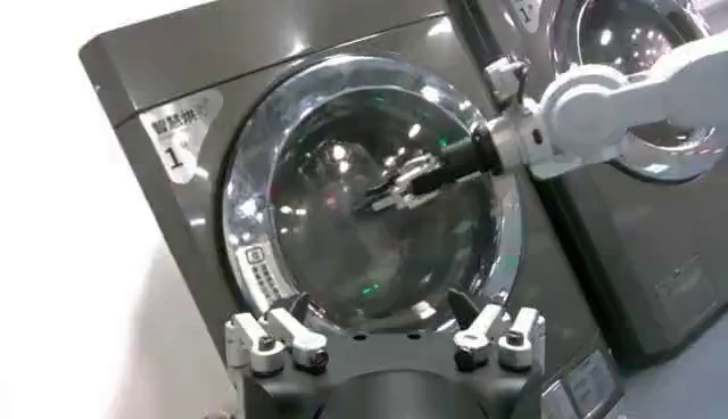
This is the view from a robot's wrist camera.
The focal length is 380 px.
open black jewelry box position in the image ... not in the image
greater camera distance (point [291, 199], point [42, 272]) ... point [42, 272]
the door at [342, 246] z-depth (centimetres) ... 67.0
